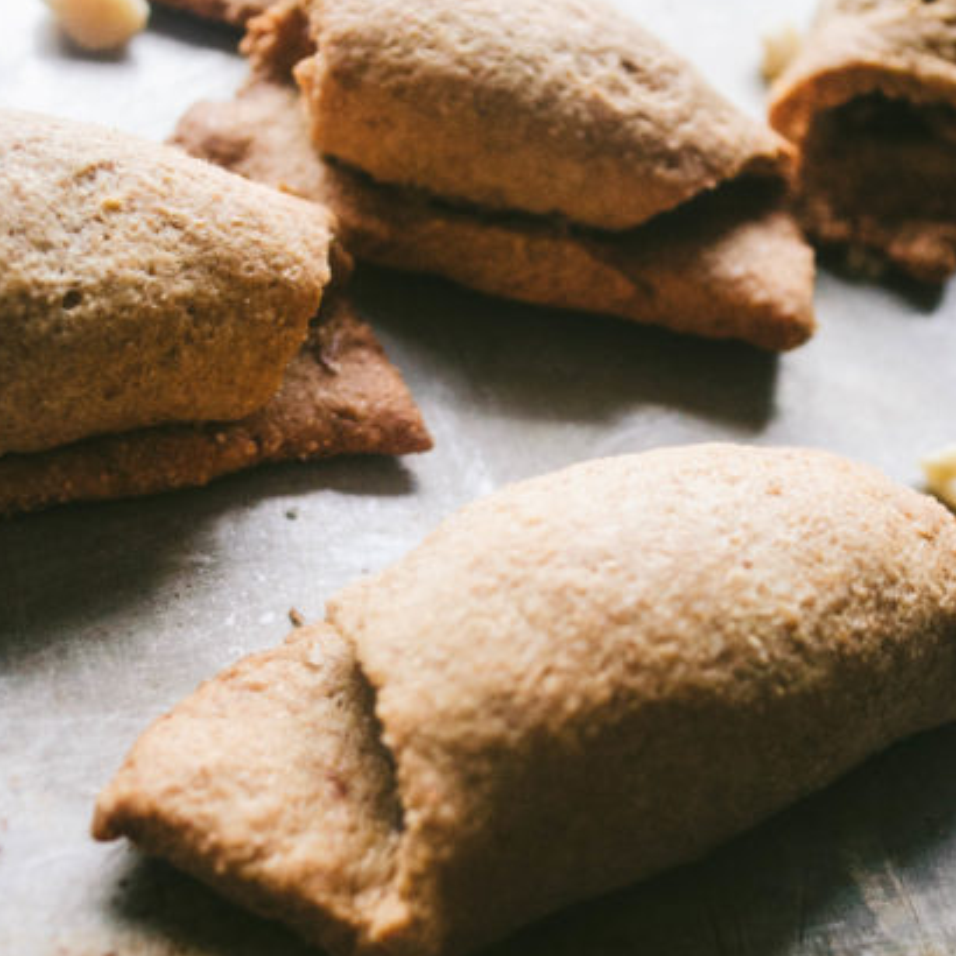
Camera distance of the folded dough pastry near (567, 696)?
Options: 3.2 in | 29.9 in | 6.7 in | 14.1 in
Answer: 6.7 in
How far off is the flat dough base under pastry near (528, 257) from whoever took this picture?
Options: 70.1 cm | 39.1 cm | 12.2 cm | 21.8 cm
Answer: 21.8 cm
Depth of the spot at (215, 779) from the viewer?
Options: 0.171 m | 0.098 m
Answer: 0.171 m
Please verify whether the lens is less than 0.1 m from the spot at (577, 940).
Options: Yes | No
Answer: No
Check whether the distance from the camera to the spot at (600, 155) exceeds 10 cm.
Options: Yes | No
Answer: Yes
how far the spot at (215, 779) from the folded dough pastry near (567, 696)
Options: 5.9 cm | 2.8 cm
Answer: 2.8 cm
